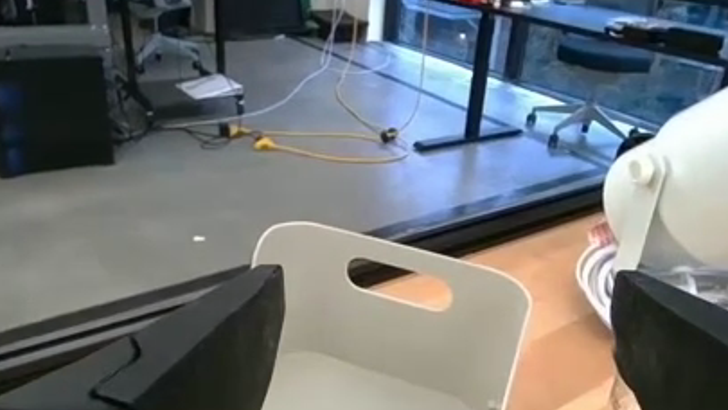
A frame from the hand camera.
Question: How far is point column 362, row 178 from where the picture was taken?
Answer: Looks like 269.5 centimeters.

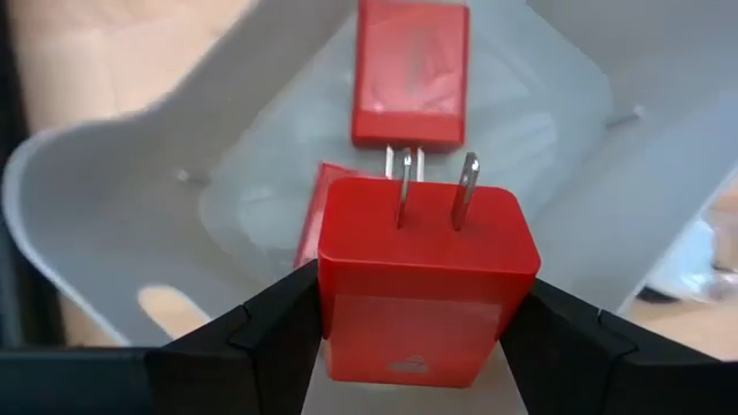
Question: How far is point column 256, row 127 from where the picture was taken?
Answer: Looks like 17.2 centimeters.

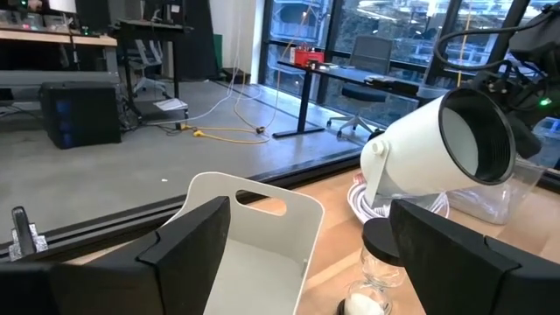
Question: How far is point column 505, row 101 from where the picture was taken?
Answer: Looks like 42.4 centimeters.

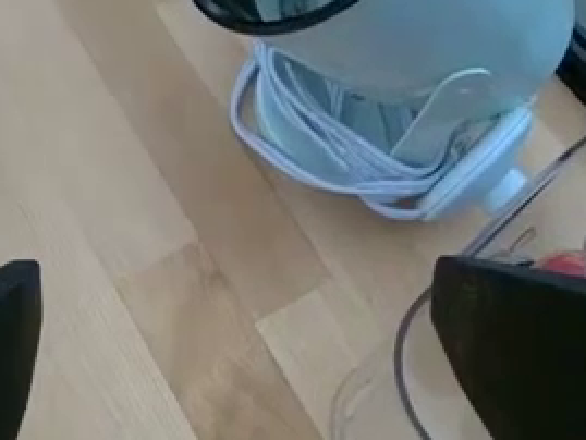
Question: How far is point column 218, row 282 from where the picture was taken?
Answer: Looks like 33.5 centimeters.

